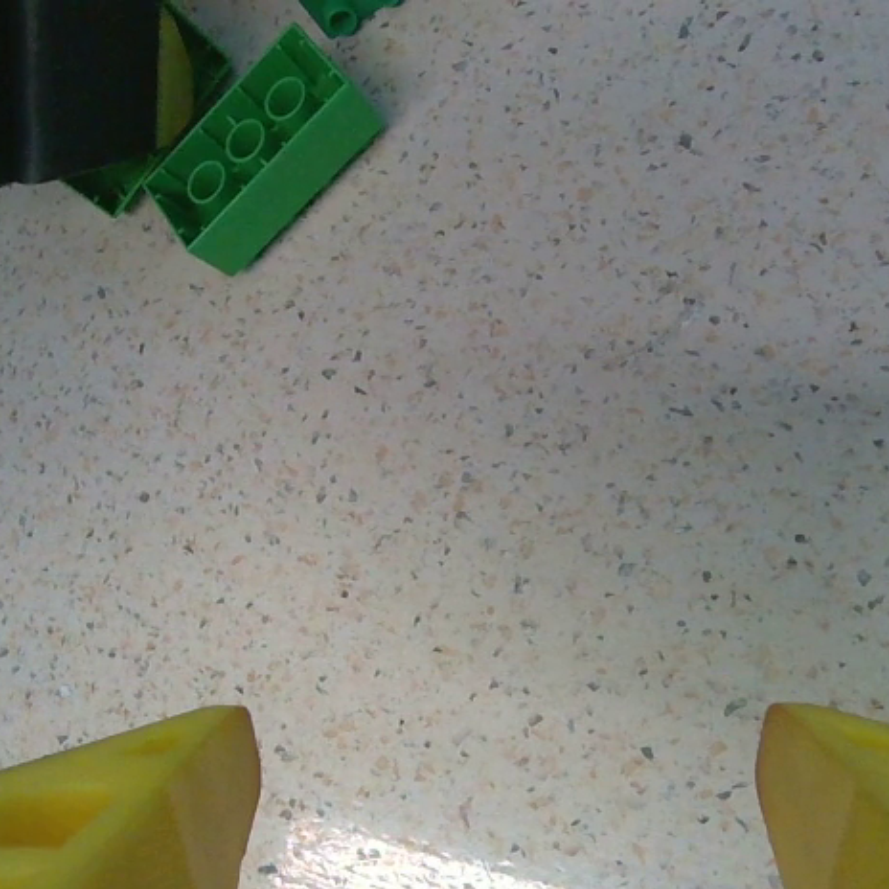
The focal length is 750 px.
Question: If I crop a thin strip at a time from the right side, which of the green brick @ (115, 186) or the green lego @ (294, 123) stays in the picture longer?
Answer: The green brick

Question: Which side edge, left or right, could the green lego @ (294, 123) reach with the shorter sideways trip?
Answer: Left

